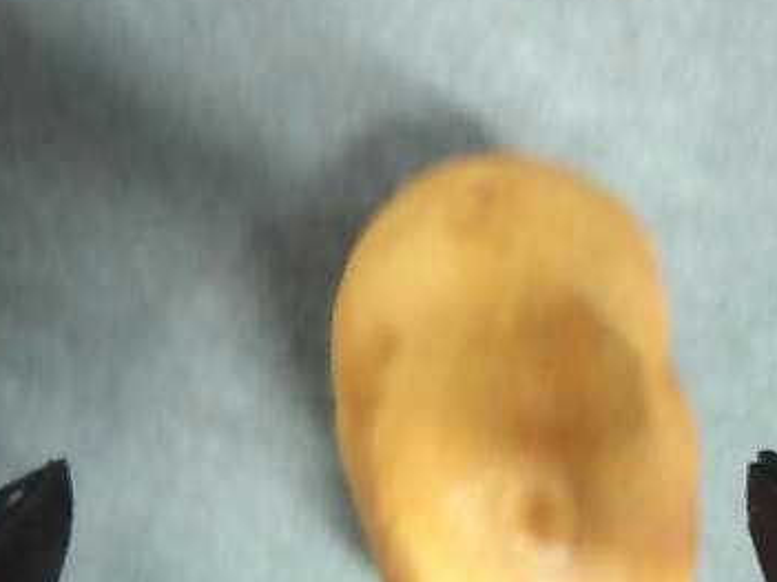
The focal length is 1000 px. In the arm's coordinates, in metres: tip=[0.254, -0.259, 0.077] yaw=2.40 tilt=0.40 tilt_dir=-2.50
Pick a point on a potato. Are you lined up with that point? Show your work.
Potato: at (519, 430)
Where the gripper would land: (403, 470)
Gap right in the image ≈ 0.017 m
Gap up in the image ≈ 0.006 m
Image right, in the arm's axes = (cos(yaw), sin(yaw)) = (cos(2.40), sin(2.40)) = (-0.737, 0.675)
Image up, in the arm's axes = (-sin(yaw), cos(yaw)) = (-0.675, -0.737)
Move = gap right × image right + gap up × image up = 0.017 × (-0.737, 0.675) + 0.006 × (-0.675, -0.737) = (-0.017, 0.007) m
Goal = tip + move = (0.254, -0.259) + (-0.017, 0.007) = (0.237, -0.252) m
Distance to move = √((-0.017)² + 0.007²) = 0.018 m
Lined up (within 0.02 m)? 0.018 < 0.02, so yes
